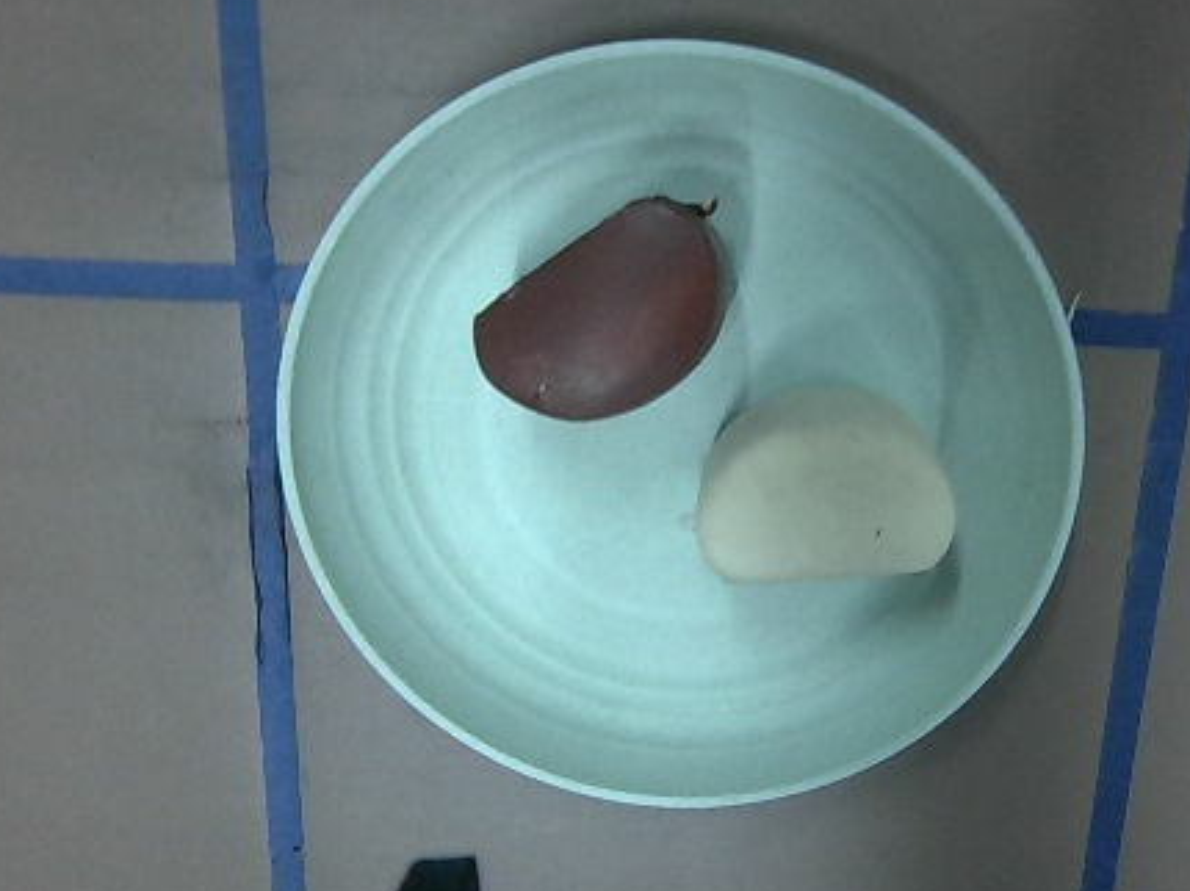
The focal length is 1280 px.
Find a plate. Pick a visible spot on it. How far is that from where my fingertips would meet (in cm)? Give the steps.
Where the fingertips would meet: at (864, 884), depth: about 16.0 cm
Plate: at (502, 552), depth: about 34.8 cm
Forward = object depth - fingertip depth = 34.8 - 16.0 = 18.8 cm
Right of the fingertips: about -8.5 cm
Down from the fingertips: about -2.2 cm
Straight-line distance = sqrt(forward^2 + right^2 + down^2) = sqrt(18.8^2 + (-8.5)^2 + (-2.2)^2) = 20.7 cm
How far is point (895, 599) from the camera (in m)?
0.349
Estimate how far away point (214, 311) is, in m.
0.333
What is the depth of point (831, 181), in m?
0.319
